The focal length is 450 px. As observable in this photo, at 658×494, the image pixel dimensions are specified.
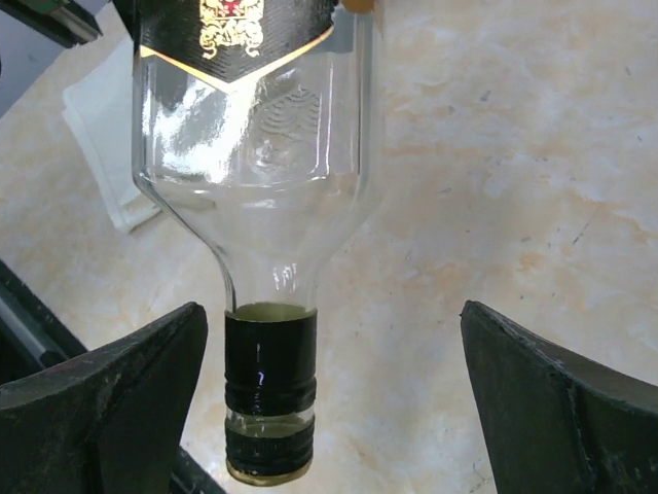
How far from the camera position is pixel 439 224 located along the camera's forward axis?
11.21 inches

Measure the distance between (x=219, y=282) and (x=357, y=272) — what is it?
10.4 cm

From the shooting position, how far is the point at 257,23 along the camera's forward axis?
4.24 inches

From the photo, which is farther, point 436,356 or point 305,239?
point 436,356

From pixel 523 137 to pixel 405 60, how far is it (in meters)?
0.121

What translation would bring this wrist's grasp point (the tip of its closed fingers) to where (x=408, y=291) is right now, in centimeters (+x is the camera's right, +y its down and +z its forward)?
(4.7, 0.6, 12.4)

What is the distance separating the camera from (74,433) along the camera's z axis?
0.075m

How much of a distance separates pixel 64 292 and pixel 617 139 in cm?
42.7

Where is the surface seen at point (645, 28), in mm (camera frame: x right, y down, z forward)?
(217, -150, 294)

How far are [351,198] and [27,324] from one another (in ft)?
1.210

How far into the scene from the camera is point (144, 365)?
0.101 m

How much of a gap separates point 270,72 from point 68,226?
372mm

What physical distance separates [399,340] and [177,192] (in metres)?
0.181

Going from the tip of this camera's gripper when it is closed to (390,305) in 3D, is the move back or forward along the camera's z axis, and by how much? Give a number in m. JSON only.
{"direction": "forward", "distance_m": 0.125}

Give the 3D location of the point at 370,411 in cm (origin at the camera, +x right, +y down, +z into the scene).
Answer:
(2.4, 9.3, 25.1)

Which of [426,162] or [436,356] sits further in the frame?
[426,162]

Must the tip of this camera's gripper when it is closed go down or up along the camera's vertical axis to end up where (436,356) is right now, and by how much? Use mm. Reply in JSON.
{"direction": "down", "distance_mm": 41}

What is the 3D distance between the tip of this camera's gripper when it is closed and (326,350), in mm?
134

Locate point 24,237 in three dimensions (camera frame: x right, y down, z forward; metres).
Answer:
(-0.285, -0.009, 0.424)

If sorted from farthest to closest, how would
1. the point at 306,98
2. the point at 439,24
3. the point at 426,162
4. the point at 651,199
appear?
the point at 439,24 → the point at 426,162 → the point at 651,199 → the point at 306,98

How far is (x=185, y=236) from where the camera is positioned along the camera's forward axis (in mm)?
355

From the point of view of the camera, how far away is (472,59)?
0.333 meters

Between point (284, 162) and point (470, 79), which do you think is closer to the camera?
point (284, 162)

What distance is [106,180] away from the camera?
403 mm

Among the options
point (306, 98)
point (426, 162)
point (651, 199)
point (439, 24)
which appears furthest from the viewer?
point (439, 24)

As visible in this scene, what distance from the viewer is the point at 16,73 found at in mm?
554

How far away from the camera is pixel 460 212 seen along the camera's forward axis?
28.4 centimetres
